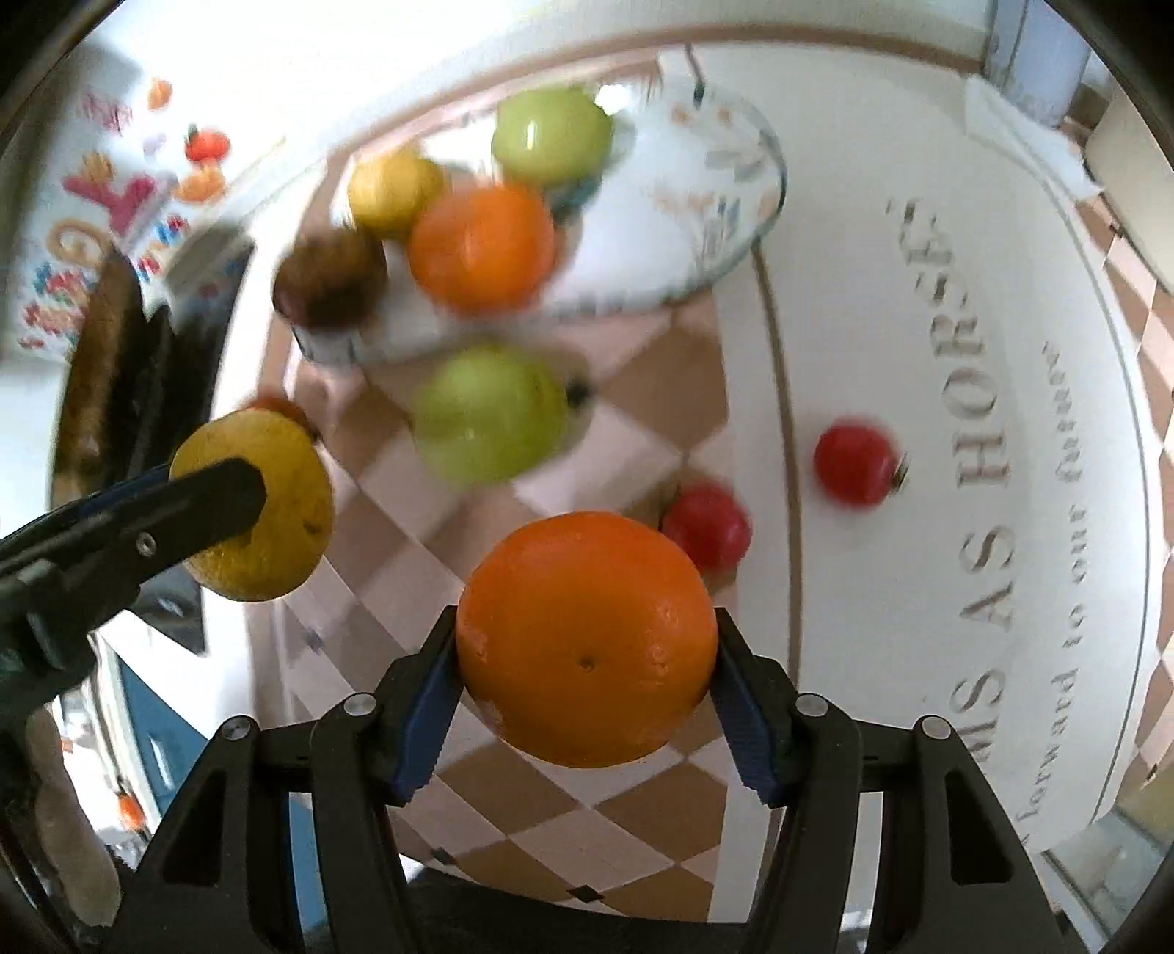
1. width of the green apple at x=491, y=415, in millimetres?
about 56 mm
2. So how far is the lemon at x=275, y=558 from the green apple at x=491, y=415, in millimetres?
about 82 mm
